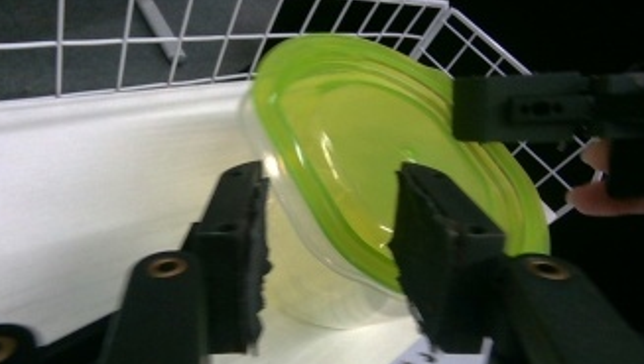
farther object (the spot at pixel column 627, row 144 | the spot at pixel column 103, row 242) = spot at pixel column 627, row 144
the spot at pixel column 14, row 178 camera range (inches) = 5
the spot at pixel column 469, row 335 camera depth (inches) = 3
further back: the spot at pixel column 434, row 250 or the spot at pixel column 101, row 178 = spot at pixel column 101, row 178
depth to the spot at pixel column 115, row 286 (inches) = 5
